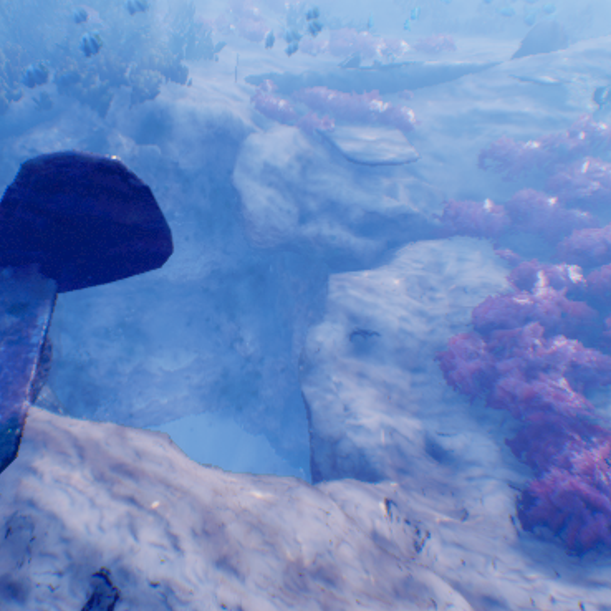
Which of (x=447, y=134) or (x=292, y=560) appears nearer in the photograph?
(x=292, y=560)

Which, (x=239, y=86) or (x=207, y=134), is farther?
(x=239, y=86)

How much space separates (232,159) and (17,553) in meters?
11.3

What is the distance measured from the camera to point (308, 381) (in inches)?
385

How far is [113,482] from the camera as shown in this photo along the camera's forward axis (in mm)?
5425

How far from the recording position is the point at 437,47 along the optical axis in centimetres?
2042

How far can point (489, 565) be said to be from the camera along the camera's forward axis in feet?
23.1

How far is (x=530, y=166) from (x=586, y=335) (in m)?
5.94

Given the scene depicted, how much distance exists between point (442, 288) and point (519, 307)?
176 centimetres

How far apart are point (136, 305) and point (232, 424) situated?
616cm

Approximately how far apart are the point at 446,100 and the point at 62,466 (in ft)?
51.5

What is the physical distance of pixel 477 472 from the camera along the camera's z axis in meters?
8.58

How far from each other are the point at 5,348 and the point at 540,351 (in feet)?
26.9

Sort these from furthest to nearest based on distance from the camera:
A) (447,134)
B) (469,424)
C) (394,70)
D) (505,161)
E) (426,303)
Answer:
(394,70), (447,134), (505,161), (426,303), (469,424)

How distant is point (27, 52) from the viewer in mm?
12942

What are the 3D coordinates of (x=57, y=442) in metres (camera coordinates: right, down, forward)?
(-2.71, 1.48, 5.55)

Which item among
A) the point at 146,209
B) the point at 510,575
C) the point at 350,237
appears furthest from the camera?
the point at 350,237

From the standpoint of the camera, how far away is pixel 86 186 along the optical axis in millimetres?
4958

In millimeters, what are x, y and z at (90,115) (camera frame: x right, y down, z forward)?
(-5469, -4857, 12362)

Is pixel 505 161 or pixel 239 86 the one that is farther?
pixel 239 86

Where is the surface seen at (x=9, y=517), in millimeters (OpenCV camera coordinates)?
(-2899, 2055, 4968)

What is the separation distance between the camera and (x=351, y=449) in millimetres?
8778

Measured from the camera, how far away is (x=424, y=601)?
5.88 m
